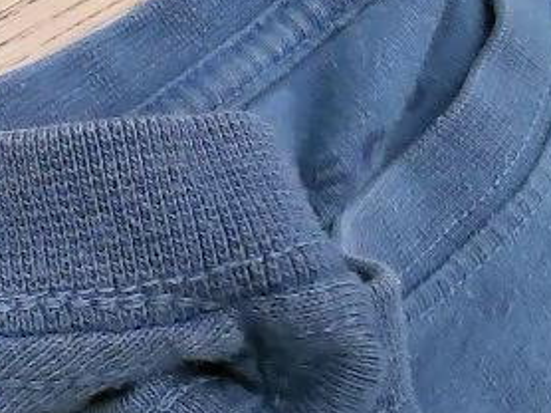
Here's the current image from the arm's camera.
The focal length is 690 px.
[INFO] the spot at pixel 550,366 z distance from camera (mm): 84
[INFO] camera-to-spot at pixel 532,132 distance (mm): 88
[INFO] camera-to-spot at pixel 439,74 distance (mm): 87
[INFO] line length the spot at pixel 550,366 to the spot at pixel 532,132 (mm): 27
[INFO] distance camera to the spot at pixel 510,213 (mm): 84
